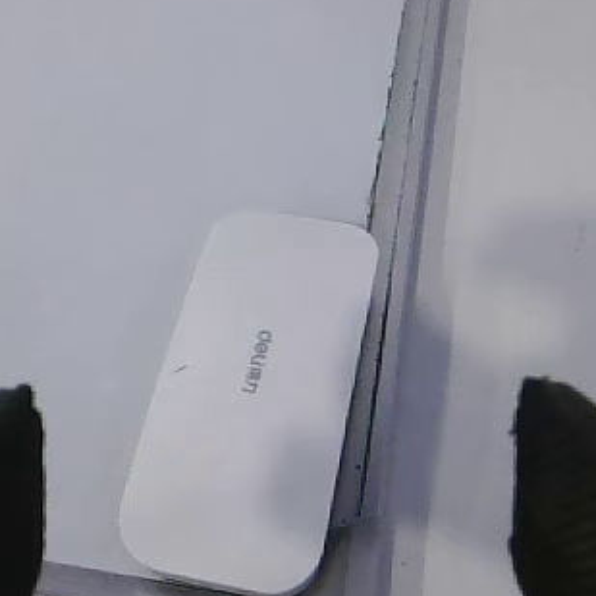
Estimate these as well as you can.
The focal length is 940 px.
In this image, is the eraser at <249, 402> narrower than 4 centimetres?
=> no
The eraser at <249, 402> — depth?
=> 12.8 inches
